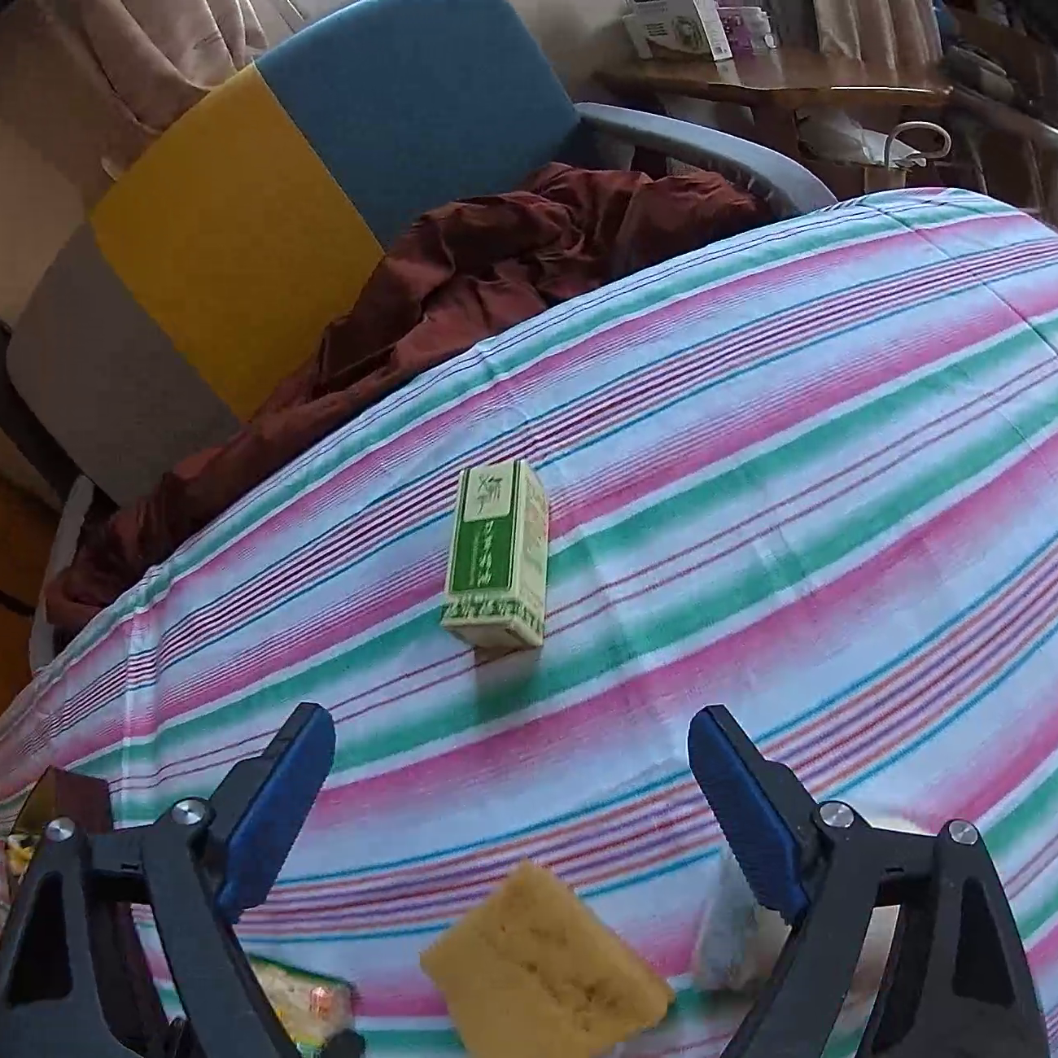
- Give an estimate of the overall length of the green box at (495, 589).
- 7.4 centimetres
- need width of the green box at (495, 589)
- 3.8 centimetres
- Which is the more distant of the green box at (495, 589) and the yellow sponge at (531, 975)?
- The green box
